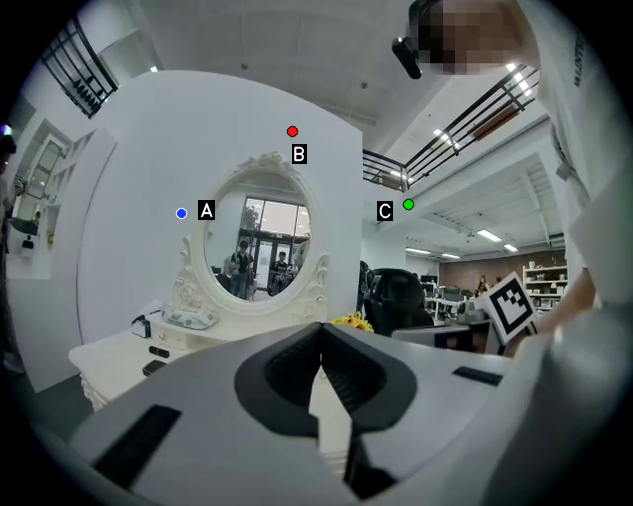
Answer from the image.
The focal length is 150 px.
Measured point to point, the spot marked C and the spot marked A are eleven feet apart.
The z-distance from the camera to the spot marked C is nine feet.
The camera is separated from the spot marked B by two feet.
